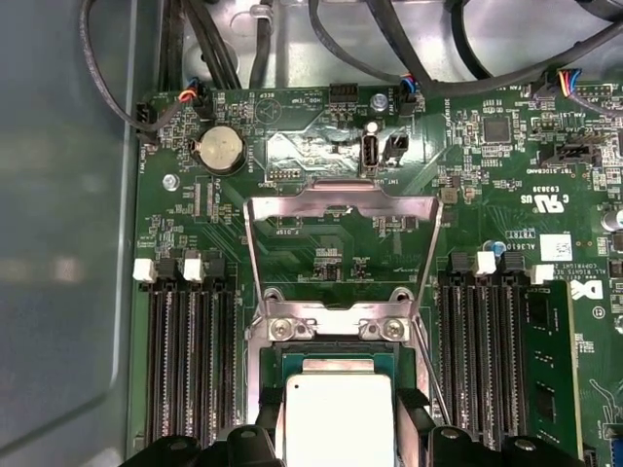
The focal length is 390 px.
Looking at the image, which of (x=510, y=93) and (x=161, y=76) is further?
(x=161, y=76)

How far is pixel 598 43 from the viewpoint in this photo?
158 mm

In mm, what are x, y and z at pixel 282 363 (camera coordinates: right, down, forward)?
(-12, 50, 155)

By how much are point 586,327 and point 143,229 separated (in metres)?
0.196

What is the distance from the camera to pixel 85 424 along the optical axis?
0.140m

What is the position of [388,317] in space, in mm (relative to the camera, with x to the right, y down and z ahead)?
(32, 32, 158)

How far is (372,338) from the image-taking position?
15.9cm

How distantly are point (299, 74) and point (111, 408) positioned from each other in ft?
0.571

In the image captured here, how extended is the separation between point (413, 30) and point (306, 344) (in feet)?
0.529

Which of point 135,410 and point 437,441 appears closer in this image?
point 437,441

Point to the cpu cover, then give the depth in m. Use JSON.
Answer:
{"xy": [341, 204], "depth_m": 0.169}

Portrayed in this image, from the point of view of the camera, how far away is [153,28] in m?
0.191

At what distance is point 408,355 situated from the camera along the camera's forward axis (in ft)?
0.526

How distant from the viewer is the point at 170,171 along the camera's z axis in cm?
17.5

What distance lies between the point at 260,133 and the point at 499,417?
158 millimetres

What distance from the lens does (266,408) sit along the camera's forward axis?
0.423ft

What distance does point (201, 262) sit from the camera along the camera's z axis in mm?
153
